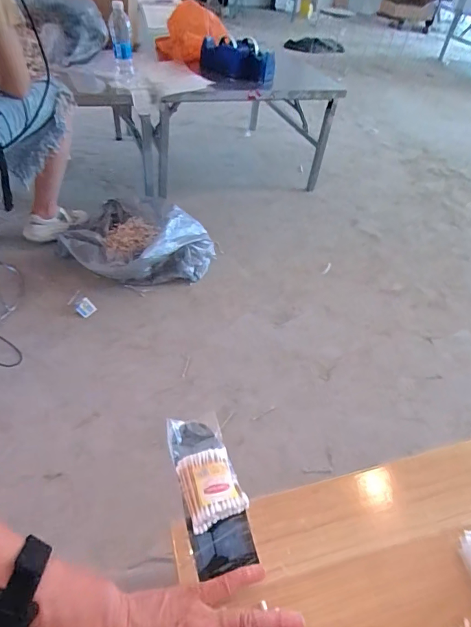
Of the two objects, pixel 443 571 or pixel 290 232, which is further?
pixel 290 232

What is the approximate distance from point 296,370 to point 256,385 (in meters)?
0.14

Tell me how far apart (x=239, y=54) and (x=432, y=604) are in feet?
5.58

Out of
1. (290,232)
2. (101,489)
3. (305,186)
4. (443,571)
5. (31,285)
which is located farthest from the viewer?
(305,186)

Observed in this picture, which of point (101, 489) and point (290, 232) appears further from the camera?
point (290, 232)

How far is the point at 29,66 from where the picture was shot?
1.30 meters

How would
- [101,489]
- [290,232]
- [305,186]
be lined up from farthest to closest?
[305,186], [290,232], [101,489]

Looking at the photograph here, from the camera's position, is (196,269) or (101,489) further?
(196,269)

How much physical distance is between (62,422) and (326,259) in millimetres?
1082

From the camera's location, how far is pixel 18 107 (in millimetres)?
1025

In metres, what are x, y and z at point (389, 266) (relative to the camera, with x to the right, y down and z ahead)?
(0.591, -0.180, 1.565)

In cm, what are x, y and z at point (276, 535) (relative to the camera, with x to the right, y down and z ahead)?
(4.2, 22.7, 41.8)

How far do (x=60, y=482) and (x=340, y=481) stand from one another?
0.72 meters

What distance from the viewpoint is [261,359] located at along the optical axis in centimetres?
120.5

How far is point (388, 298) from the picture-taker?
4.704 feet

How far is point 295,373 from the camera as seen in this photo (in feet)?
3.91

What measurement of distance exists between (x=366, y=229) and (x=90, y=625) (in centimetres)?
168.4

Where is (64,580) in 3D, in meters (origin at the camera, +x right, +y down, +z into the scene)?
(-0.133, 0.207, 0.318)

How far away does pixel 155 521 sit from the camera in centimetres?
88.3

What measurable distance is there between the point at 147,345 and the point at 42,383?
0.30 m

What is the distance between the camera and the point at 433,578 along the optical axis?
0.40m

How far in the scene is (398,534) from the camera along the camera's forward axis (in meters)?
0.43

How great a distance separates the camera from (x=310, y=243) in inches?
64.60
